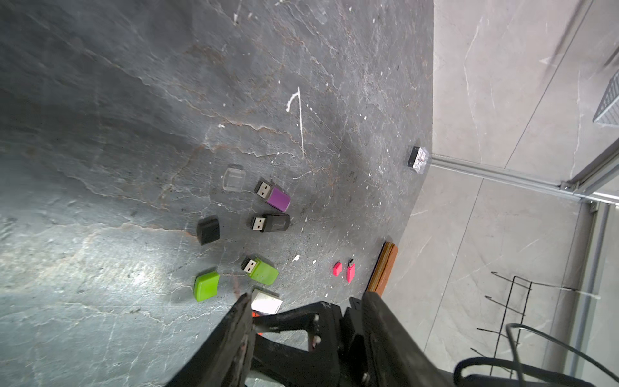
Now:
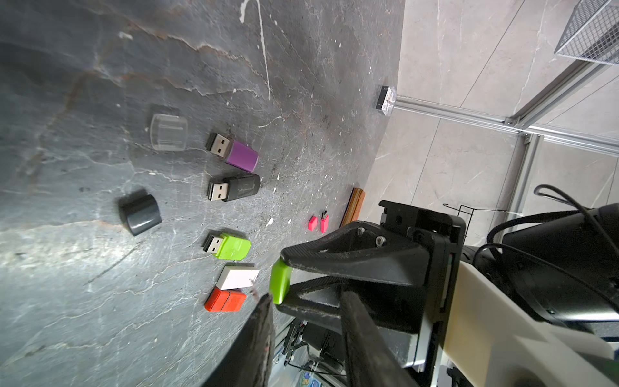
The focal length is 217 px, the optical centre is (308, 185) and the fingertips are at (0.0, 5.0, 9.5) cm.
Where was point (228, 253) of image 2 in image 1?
[259, 276]
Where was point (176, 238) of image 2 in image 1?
[224, 254]
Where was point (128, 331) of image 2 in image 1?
[182, 320]
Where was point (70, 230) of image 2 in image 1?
[170, 234]
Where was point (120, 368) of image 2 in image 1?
[171, 350]
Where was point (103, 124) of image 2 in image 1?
[200, 173]
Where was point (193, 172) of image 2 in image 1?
[243, 207]
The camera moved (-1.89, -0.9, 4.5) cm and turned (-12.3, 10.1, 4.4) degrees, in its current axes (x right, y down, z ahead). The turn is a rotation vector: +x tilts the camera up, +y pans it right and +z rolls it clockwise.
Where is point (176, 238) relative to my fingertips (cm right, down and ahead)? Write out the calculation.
Same point in image 1: (224, 254)
Lens distortion: small, but non-square pixels can throw off triangulation
Estimated depth ≈ 14.1 cm
Right of the camera ≈ -8.6 cm
Down from the camera ≈ 3.2 cm
Offset = (right, down, depth) - fingertips = (-8.6, 3.2, 14.1) - (0.0, 5.0, 9.5) = (-8.6, -1.8, 4.6) cm
Between the fingers? no
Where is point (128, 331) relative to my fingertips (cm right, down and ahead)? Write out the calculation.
Same point in image 1: (182, 320)
Lens distortion: small
Corrected for the turn = (182, 320) rotated by (12.3, -10.1, -4.4) degrees = (153, 284)
Disparity in y = 284 - 331 = -47 px
Pixels from centre = 284 - 185 = 99 px
Depth = (focal length · move down - pixels from centre · move ahead) / disparity = (217 · (-0.9) - 99 · 4.5) / (-47) = (-195.3 - 445.5) / (-47) = -640.8 / (-47) = 13.6 cm
Right of the camera ≈ -11.3 cm
Down from the camera ≈ 8.6 cm
Offset = (right, down, depth) - fingertips = (-11.3, 8.6, 13.6) - (0.0, 5.0, 9.5) = (-11.3, 3.6, 4.1) cm
Between the fingers? no
